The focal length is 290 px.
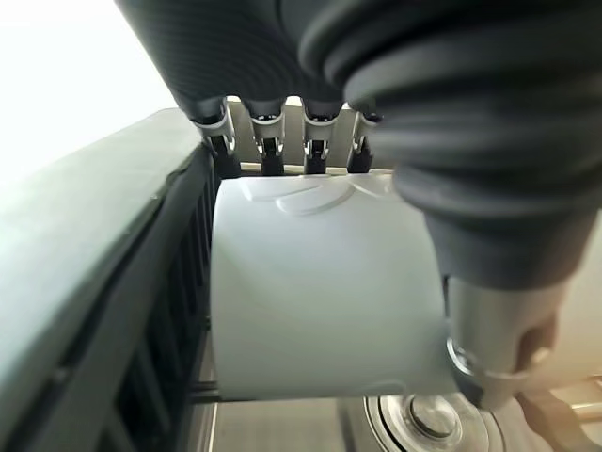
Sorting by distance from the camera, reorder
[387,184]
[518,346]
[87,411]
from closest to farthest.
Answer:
[87,411] → [518,346] → [387,184]

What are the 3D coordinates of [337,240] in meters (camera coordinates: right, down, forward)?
(0.009, -0.001, 0.081)

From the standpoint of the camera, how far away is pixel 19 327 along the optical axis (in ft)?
0.13

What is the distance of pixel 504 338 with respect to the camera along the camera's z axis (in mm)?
67

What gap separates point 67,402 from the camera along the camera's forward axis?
0.03 meters

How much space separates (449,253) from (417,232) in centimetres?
2.0

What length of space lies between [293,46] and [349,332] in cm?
6.8

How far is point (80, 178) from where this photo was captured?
0.07 meters

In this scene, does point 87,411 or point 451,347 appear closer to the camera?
point 87,411

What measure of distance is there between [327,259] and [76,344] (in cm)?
5.5

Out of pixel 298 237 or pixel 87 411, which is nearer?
pixel 87 411

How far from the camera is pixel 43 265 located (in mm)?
47

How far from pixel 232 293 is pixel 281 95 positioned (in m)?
0.06

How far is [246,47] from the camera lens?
0.216 ft

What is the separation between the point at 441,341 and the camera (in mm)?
78

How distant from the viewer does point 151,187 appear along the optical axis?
73 millimetres

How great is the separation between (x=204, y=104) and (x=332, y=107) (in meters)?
0.05

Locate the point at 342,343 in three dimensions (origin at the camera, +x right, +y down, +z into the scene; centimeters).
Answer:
(1.0, 2.6, 7.6)

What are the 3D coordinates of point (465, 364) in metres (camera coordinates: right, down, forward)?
(0.043, 0.032, 0.078)

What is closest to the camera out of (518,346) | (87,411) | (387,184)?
(87,411)

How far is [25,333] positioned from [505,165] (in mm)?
75

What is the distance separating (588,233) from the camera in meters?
0.05

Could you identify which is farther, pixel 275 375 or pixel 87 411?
pixel 275 375
